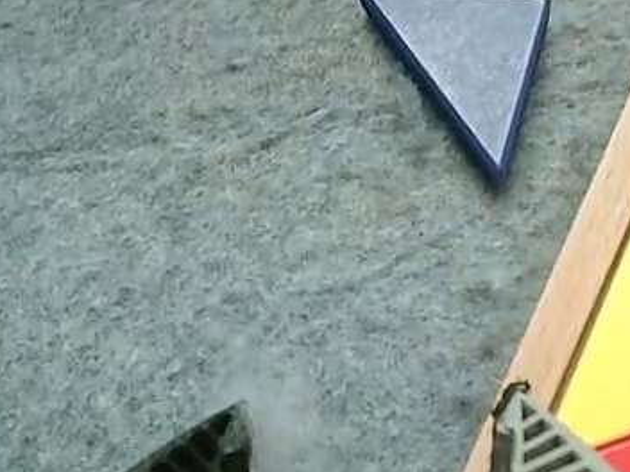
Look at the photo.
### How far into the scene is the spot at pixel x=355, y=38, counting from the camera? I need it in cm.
21.3 cm

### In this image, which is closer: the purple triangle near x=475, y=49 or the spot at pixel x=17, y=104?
The purple triangle near x=475, y=49

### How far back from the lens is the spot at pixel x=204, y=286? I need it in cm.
19.2 cm

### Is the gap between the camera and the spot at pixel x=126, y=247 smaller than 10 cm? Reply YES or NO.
NO

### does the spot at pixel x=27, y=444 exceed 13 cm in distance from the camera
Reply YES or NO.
YES

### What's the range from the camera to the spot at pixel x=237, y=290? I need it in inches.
7.5 in

